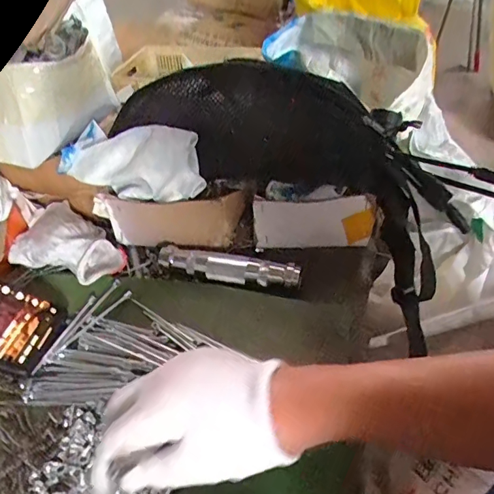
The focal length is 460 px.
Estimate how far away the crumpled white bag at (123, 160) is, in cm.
45.8
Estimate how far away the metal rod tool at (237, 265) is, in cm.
46.1
